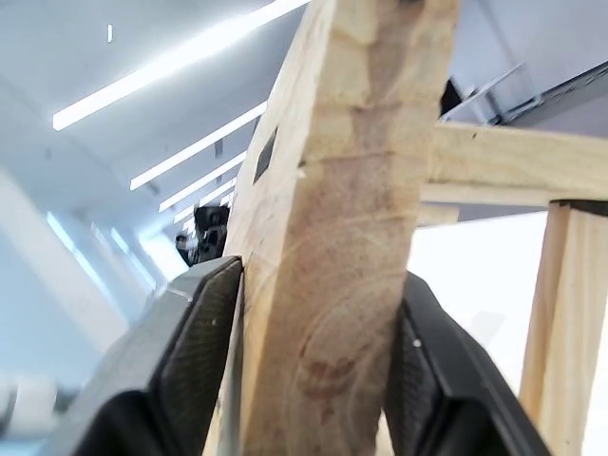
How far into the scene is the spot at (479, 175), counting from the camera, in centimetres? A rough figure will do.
Its depth is about 10 cm.
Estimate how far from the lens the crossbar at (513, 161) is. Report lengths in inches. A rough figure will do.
4 in or so.
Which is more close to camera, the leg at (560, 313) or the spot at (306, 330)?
It looks like the spot at (306, 330) is nearer.
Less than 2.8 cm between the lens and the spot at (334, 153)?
No
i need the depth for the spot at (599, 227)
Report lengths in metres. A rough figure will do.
0.12 m.
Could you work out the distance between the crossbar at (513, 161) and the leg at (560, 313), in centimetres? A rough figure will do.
Estimated: 7 cm.
